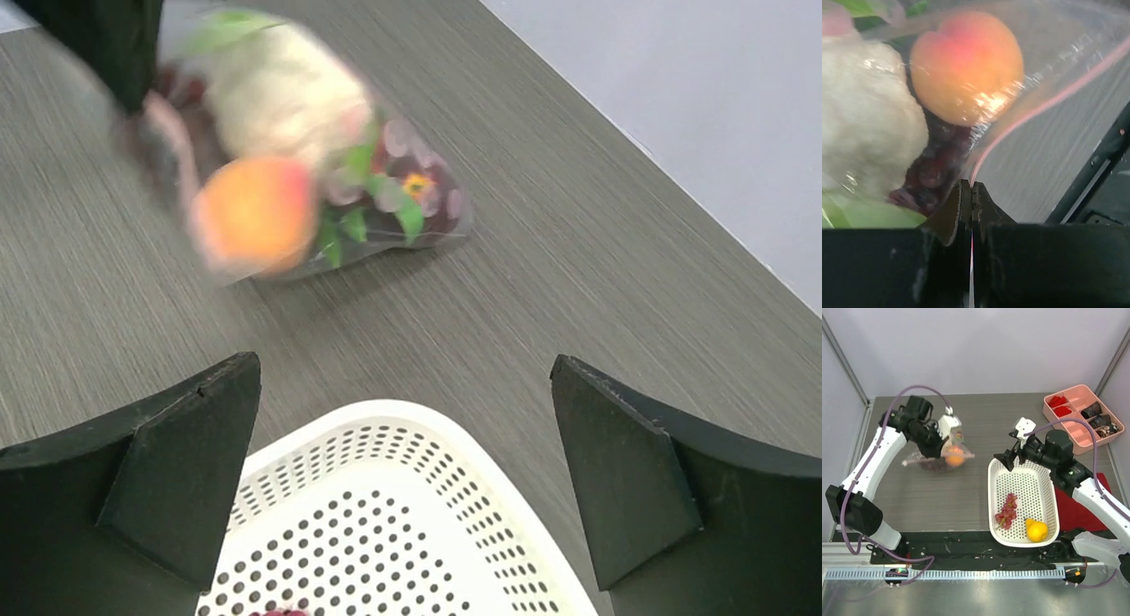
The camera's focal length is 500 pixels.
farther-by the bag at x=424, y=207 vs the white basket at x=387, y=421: 3.5 inches
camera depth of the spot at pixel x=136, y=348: 15.6 inches
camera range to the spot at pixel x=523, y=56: 25.7 inches
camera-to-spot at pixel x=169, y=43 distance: 11.3 inches
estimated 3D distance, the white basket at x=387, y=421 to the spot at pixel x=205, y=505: 8.4 inches
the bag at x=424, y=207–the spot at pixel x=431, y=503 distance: 9.0 inches
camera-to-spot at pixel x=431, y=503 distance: 14.5 inches
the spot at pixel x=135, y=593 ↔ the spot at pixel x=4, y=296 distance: 16.7 inches
